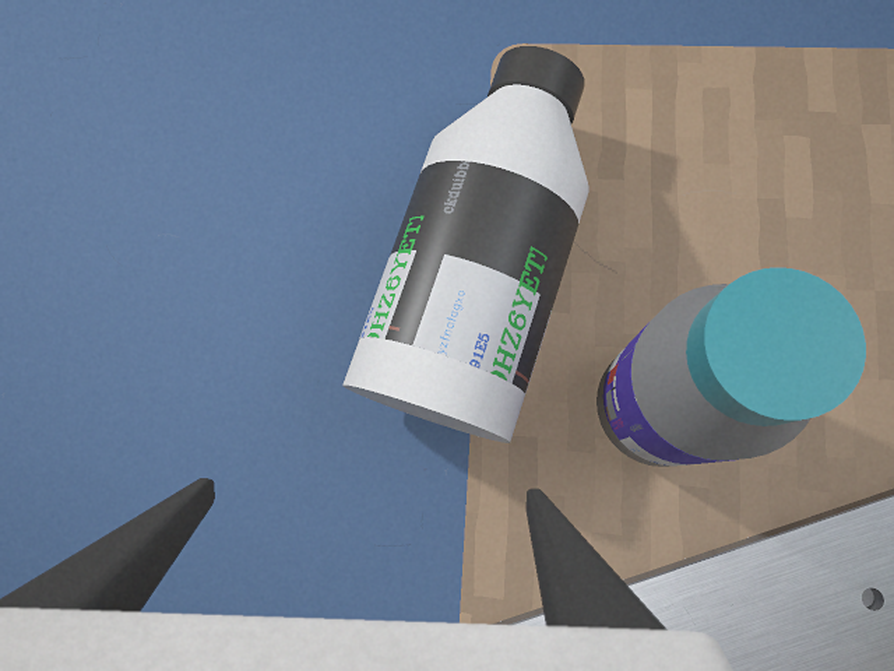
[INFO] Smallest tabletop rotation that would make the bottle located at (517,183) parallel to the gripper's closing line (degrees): 73
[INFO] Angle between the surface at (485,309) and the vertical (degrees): 70
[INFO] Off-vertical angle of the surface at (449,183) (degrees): 62
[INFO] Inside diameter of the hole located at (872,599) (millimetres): 6
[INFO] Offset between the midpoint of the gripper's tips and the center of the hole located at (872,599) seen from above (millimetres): 140
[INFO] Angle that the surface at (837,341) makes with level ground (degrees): 0
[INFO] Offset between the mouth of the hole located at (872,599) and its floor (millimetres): 6
